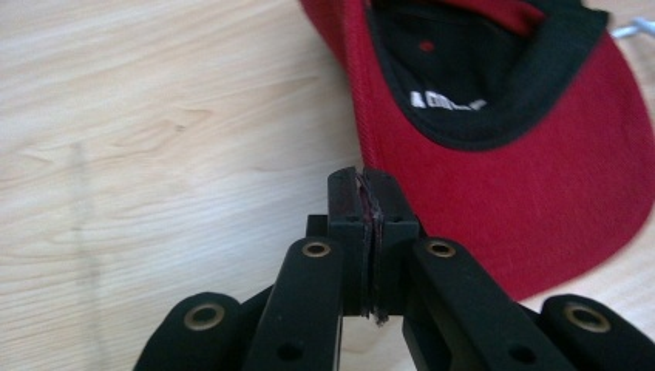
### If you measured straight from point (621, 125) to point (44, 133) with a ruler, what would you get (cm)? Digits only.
34.9

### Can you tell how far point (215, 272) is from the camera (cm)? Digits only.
17.0

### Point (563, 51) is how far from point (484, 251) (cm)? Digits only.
13.8

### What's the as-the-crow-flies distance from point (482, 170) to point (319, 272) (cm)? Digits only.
14.9

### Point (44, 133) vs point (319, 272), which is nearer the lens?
point (319, 272)

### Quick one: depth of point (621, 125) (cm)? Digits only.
19.5

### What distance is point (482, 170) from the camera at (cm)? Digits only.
18.5

